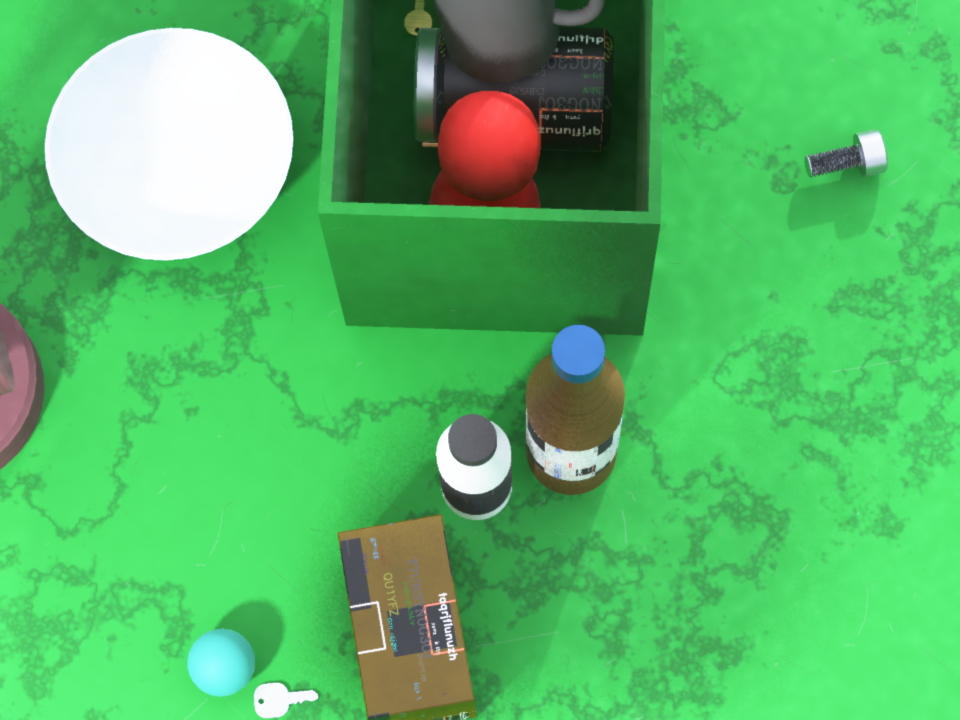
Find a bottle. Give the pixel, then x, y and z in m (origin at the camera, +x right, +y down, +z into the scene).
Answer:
(475, 467), at (-0.003, 0.066, 1.444)

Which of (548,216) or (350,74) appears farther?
(350,74)

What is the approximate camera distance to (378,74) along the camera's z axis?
163.3 cm

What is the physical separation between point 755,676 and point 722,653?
26 millimetres

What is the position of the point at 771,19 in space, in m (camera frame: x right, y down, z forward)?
(0.204, -0.238, 1.642)

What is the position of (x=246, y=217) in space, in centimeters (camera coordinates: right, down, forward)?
(-15.7, -9.6, 158.3)

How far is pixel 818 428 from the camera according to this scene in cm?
155.7

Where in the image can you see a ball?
(221,662)

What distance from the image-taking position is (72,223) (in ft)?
5.28

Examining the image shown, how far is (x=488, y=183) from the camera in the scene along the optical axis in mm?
1472

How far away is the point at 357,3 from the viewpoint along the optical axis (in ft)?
4.95

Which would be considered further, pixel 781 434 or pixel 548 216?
pixel 781 434

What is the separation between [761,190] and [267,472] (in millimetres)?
387

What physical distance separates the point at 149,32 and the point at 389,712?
499 millimetres

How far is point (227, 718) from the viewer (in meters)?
1.51

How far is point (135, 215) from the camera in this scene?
160.4 centimetres

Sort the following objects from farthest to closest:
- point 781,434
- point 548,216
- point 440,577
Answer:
point 781,434 > point 440,577 > point 548,216

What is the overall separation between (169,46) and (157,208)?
112mm

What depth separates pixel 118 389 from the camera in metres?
1.57
